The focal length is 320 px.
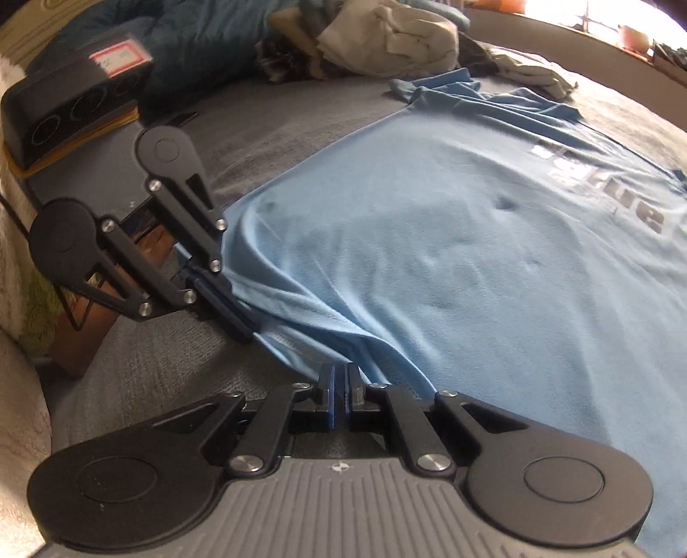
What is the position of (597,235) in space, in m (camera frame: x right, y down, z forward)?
(0.211, -0.049, 0.199)

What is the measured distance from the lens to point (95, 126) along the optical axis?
12.2 cm

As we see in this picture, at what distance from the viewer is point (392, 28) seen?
0.465 m

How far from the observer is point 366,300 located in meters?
0.204

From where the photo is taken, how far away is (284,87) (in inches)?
20.56

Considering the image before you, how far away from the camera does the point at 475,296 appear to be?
0.191m

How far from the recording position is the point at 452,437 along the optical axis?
75mm

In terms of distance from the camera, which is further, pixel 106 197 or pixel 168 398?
pixel 168 398

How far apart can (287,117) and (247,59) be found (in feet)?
1.125

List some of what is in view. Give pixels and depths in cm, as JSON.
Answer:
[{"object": "dark blue quilt", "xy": [193, 38], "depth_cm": 47.9}]

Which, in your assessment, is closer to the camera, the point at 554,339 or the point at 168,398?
the point at 554,339

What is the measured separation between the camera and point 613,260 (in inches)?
7.23

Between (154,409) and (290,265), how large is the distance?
14.5 centimetres

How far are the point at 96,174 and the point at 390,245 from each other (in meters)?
0.200

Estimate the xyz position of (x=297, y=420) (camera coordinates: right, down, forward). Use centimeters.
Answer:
(-1.3, 3.8, 9.3)

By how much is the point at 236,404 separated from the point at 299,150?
1.035ft

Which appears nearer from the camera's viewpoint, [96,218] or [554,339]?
[96,218]

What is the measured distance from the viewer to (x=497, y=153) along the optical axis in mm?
281
